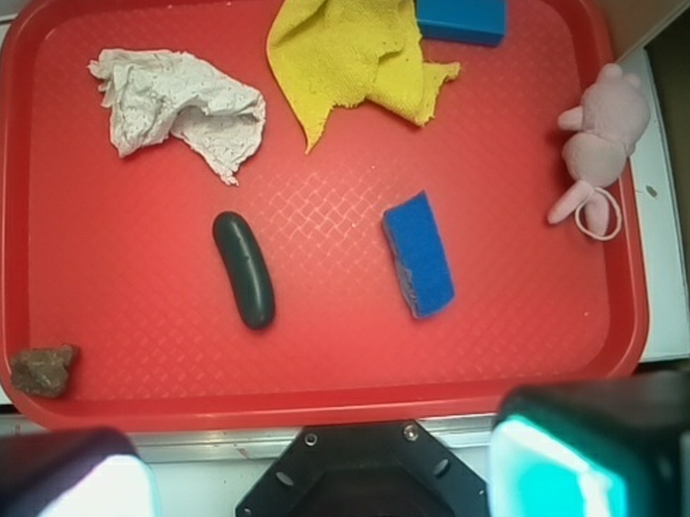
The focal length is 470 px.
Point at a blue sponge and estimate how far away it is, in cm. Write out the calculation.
Position in the image: (418, 251)
Edges: (403, 203), (435, 313)
Size in pixels = sqrt((435 - 403)^2 + (313 - 203)^2) = 115 px
Actual size ≈ 7.0 cm
Distance = focal length * actual size / size in pixels = 470 * 7.0 / 115 = 28.6 cm
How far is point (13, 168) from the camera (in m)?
0.297
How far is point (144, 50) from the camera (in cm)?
31.1
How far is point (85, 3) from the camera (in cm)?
30.9
